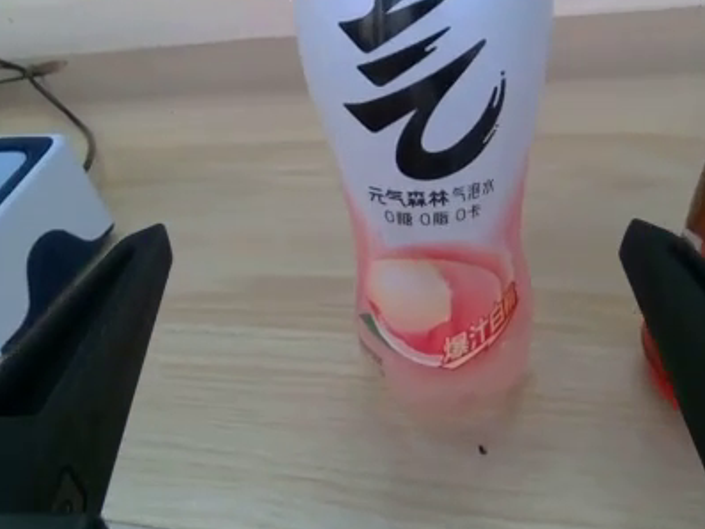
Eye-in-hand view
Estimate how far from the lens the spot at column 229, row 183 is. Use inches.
15.4 inches
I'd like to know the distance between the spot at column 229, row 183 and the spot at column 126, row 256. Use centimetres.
28.9 centimetres
